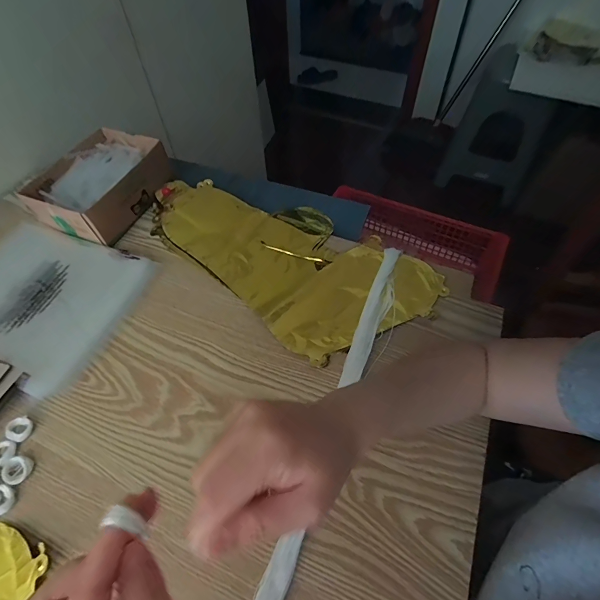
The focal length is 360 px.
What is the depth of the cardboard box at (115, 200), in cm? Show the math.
Edge pixels: (56, 229), (148, 137)
Actual size ≈ 20.6 cm
Apparent size = √((148 − 56)² + (229 − 137)²) = 130 px
Depth = focal length × actual size / apparent size = 360 × 20.6 / 130 = 57.0 cm
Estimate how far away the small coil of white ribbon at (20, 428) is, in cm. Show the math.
Edge pixels: (4, 429), (33, 429)
Actual size ≈ 3.0 cm
Apparent size = 33 − 4 = 29 px
Depth = focal length × actual size / apparent size = 360 × 3.0 / 29 = 37.2 cm
